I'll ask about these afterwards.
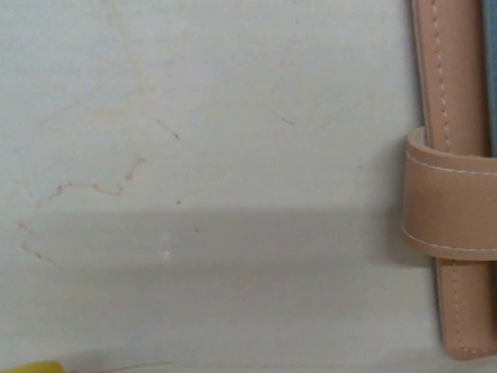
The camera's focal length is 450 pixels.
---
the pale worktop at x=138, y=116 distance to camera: 97 mm
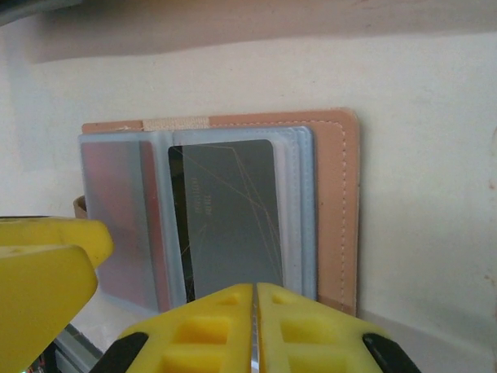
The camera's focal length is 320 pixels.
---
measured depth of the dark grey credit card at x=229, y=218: 118 mm
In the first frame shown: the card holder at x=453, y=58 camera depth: 85 mm
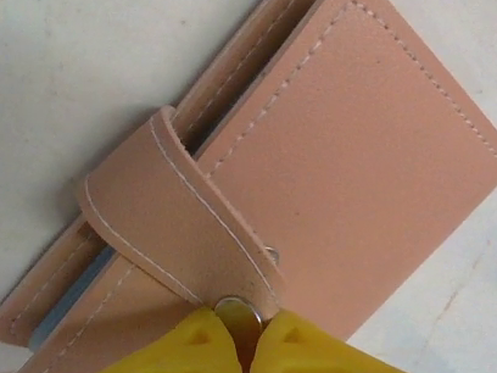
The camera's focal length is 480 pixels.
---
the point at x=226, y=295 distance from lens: 89 mm
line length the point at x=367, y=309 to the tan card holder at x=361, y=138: 49 mm
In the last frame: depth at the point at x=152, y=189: 80 mm
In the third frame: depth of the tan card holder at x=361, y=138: 91 mm
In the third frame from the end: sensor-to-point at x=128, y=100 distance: 96 mm
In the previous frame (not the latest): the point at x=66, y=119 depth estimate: 206 mm
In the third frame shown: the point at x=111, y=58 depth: 82 mm
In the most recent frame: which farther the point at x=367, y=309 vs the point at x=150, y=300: The point at x=367, y=309
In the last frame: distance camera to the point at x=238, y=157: 84 mm
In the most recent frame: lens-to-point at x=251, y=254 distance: 87 mm
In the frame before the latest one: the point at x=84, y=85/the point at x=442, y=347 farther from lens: The point at x=84, y=85
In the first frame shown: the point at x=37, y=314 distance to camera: 112 mm
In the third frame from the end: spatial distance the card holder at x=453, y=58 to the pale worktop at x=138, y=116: 64 mm
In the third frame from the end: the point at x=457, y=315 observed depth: 105 mm
